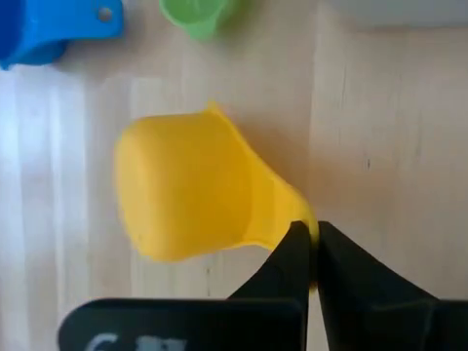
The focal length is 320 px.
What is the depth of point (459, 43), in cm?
15.0
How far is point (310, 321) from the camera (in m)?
0.194
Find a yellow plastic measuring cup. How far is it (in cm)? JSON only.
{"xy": [207, 203], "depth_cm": 14.3}
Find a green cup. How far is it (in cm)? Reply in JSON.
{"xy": [198, 15], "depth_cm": 19.0}
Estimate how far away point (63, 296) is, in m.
0.282
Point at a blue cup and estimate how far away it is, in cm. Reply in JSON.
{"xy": [31, 23], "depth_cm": 21.9}
